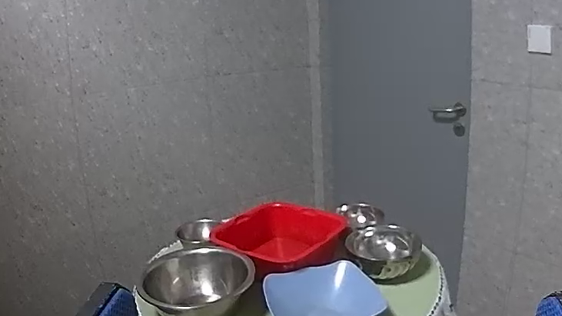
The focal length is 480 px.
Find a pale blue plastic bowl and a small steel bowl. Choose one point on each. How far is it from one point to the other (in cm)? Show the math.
Pale blue plastic bowl: pixel (334, 297), depth ≈ 79.9 cm
Small steel bowl: pixel (385, 253), depth ≈ 89.3 cm
Difference across the image ≈ 11.5 cm
Depth difference = 89.3 - 79.9 = 9.4 cm
Distance = √(difference across the image² + depth difference²) = √(11.5² + 9.4²) = 14.9 cm
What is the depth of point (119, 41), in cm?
165.9
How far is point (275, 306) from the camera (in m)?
0.769
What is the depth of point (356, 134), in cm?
228.3
